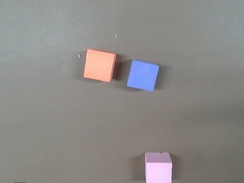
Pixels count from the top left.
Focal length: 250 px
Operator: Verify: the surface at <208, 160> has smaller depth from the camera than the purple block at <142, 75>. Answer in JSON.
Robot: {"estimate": false}
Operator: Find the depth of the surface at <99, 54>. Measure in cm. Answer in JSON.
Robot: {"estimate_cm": 55}
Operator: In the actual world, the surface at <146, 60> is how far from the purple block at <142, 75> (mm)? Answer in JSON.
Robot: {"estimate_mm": 68}
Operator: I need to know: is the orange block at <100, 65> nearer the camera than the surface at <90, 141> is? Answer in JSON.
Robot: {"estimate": true}
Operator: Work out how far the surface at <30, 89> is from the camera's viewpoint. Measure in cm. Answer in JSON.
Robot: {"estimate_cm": 63}
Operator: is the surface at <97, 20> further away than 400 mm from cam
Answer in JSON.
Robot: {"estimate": true}
